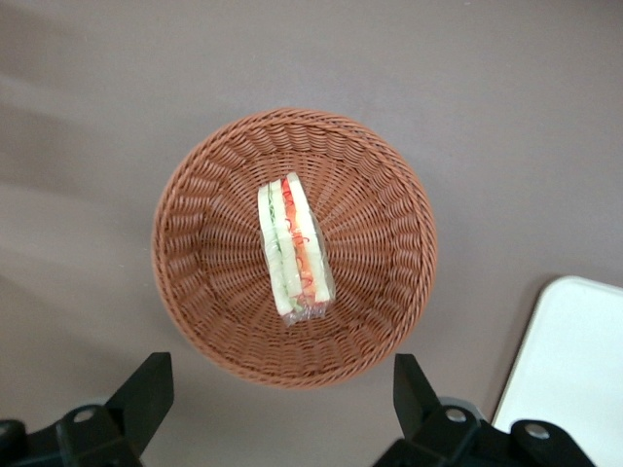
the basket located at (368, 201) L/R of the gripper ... Right
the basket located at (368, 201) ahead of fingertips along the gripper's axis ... 0.27 meters
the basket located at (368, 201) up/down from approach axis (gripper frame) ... Up by 0.05 meters
